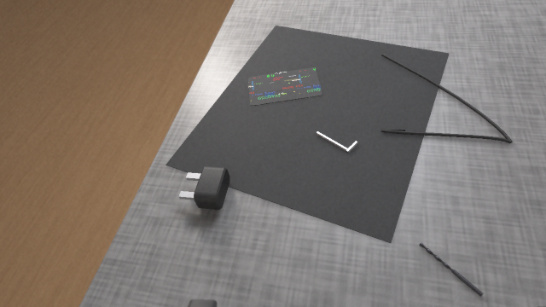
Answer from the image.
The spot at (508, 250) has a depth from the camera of 0.303 m.
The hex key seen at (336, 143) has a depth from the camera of 0.390 m.
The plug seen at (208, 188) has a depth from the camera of 0.347 m.
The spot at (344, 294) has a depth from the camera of 0.296 m.
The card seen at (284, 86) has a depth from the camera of 0.460 m.
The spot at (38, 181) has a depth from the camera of 1.580 m.
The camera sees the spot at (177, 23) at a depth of 2.270 m.
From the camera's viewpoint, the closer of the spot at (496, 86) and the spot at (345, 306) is the spot at (345, 306).
